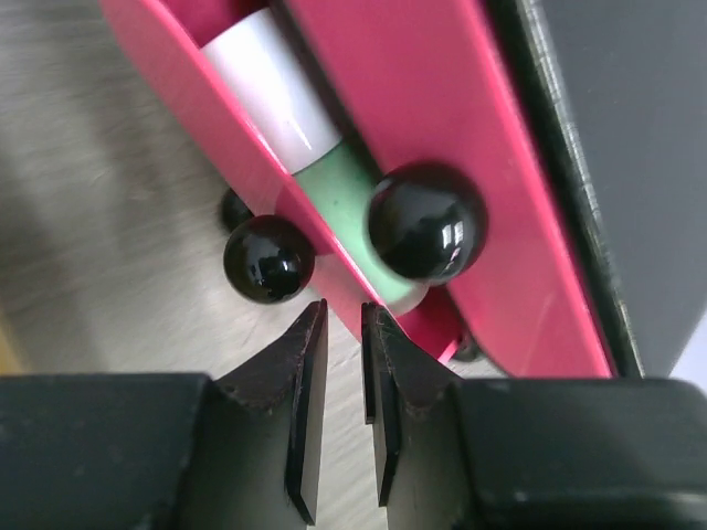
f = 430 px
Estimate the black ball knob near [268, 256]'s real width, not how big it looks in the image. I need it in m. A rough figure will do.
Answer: Approx. 0.03 m
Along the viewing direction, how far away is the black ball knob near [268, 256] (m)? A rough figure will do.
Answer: Approx. 0.14 m
